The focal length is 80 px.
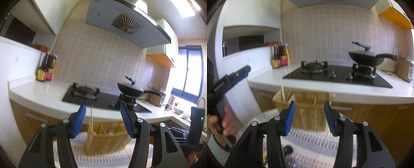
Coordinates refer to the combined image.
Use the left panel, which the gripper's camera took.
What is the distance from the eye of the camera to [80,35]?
766 mm

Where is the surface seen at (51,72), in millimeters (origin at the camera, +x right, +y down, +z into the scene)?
(-504, -134, 649)

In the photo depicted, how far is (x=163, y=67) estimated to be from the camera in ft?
3.910

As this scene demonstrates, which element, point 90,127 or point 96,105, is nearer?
point 90,127

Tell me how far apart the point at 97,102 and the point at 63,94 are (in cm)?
24.2

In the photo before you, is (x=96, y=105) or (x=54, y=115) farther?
(x=96, y=105)

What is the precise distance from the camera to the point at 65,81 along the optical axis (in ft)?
2.717

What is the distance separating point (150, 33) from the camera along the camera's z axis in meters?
0.613

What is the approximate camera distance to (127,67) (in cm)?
100.9

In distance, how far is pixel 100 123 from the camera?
10.55 inches

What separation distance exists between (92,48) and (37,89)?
71.8 centimetres

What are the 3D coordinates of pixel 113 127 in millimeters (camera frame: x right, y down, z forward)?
(40, 172, 295)

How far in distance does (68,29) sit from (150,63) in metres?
1.305

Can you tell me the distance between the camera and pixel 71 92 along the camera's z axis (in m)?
0.557

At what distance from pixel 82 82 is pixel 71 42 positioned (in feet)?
1.628

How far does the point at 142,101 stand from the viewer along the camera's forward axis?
982 mm

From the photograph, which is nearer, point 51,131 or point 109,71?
point 51,131

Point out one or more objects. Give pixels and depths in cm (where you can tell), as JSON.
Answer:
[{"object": "white kitchen worktop", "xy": [38, 92], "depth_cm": 34.8}, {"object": "white patterned woven cloth", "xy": [111, 160]}]
